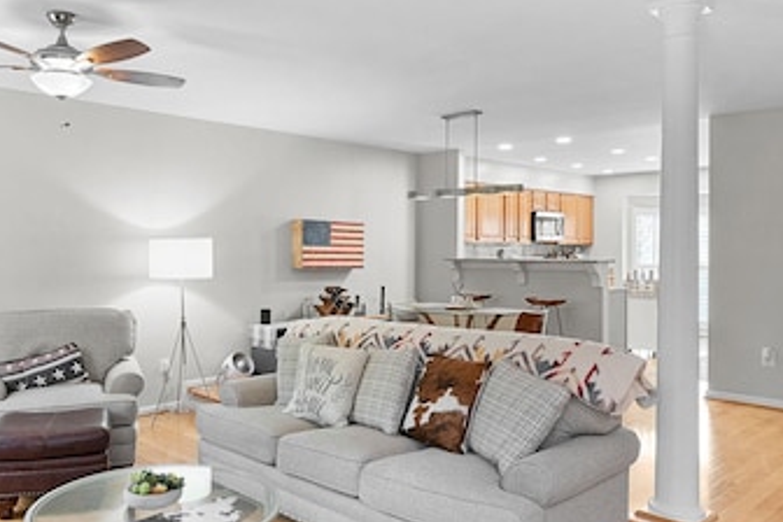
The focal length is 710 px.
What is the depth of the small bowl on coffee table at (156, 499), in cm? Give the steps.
Opposite edges: (124, 500), (181, 498)
Actual span ~ 20.8 cm
Span in the image = sqrt((181 - 124)**2 + (500 - 498)**2) = 57 px
Depth = focal length * actual span / span in the image = 710 * 20.8 / 57 = 259.1 cm
